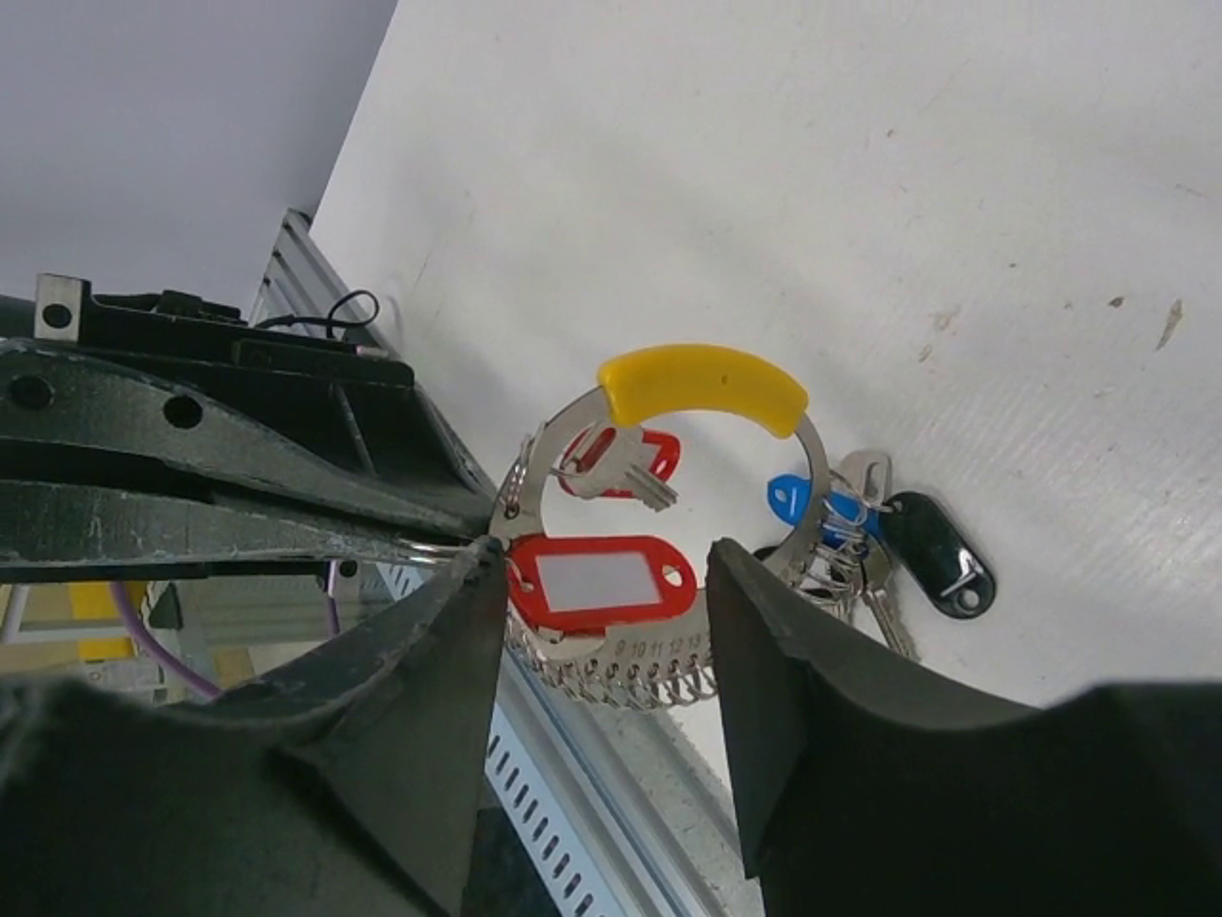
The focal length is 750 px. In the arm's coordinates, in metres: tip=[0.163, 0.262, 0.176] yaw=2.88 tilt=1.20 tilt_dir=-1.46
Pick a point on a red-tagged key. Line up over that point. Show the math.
Red-tagged key: pixel (587, 449)
Where the gripper would land: (919, 567)
Gap right in the image ≈ -0.023 m
Gap up in the image ≈ 0.026 m
Image right, in the arm's axes = (cos(yaw), sin(yaw)) = (cos(2.88), sin(2.88)) = (-0.966, 0.259)
Image up, in the arm's axes = (-sin(yaw), cos(yaw)) = (-0.259, -0.966)
Move = gap right × image right + gap up × image up = -0.023 × (-0.966, 0.259) + 0.026 × (-0.259, -0.966) = (0.015, -0.031) m
Target = tip + move = (0.163, 0.262) + (0.015, -0.031) = (0.178, 0.231) m
Distance to move = √(0.015² + (-0.031)²) = 0.034 m
Lined up to begin with (within 0.02 m)? 0.034 ≥ 0.02, so no
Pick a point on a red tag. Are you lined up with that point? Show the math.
Red tag: pixel (569, 583)
Where the gripper would land: (919, 567)
Gap right in the image ≈ -0.020 m
Gap up in the image ≈ -0.006 m
Image right, in the arm's axes = (cos(yaw), sin(yaw)) = (cos(2.88), sin(2.88)) = (-0.966, 0.259)
Image up, in the arm's axes = (-sin(yaw), cos(yaw)) = (-0.259, -0.966)
Move = gap right × image right + gap up × image up = -0.020 × (-0.966, 0.259) + (-0.006) × (-0.259, -0.966) = (0.021, 0.001) m
Target = tip + move = (0.163, 0.262) + (0.021, 0.001) = (0.184, 0.263) m
Distance to move = √(0.021² + 0.001²) = 0.021 m
Lined up (within 0.02 m)? 0.021 ≥ 0.02, so no
